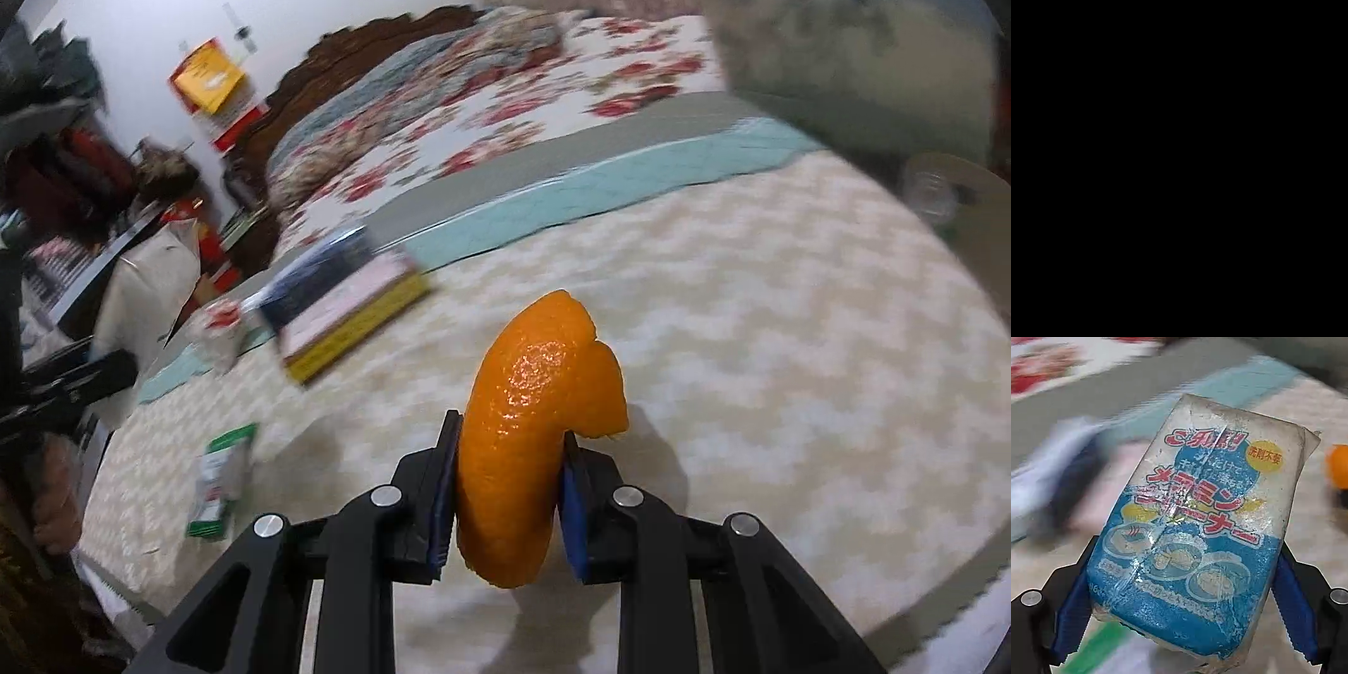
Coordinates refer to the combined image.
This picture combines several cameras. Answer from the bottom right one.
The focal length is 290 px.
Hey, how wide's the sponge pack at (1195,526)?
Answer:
approximately 6.0 centimeters
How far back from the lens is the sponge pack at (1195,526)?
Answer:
approximately 9.7 centimeters
